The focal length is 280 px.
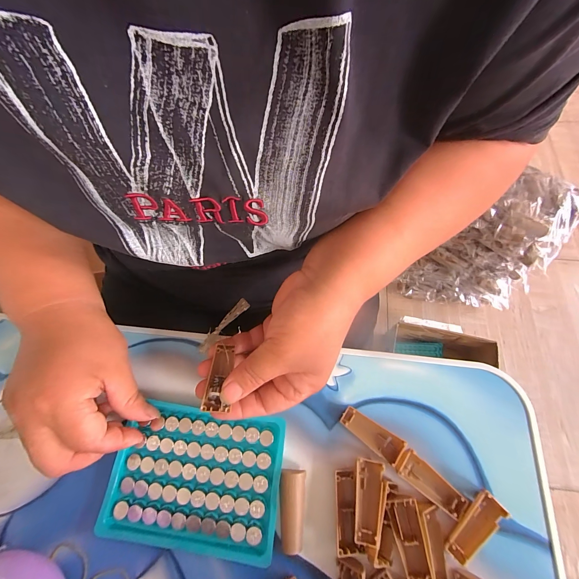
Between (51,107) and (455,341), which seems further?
(455,341)

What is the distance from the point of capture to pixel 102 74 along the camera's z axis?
0.133 metres

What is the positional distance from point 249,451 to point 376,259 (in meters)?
0.178

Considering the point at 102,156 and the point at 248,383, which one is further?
the point at 248,383

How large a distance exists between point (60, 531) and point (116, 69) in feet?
1.037

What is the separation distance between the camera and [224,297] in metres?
0.323

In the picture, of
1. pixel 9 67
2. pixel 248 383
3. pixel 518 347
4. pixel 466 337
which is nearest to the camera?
pixel 9 67

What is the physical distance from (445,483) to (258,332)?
0.605ft

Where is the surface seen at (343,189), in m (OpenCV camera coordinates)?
(0.034, -0.063, 0.173)

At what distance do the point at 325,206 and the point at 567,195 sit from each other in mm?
678

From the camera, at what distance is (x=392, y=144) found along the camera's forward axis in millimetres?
164

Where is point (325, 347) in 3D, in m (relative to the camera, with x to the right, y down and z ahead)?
(0.024, 0.039, 0.186)

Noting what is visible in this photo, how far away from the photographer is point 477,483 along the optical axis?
211 millimetres

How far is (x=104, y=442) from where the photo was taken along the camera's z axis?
0.192 meters

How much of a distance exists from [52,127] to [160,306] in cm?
21.8

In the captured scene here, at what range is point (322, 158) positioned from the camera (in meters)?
0.151

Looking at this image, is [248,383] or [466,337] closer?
[248,383]

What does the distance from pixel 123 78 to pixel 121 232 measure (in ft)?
0.305

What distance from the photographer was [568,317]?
2.505ft

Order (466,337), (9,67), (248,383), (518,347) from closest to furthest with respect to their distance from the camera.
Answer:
1. (9,67)
2. (248,383)
3. (466,337)
4. (518,347)

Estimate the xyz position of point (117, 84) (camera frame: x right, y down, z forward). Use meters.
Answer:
(-0.085, -0.101, 0.136)

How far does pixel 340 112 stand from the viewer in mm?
135

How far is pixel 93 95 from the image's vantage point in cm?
13.6
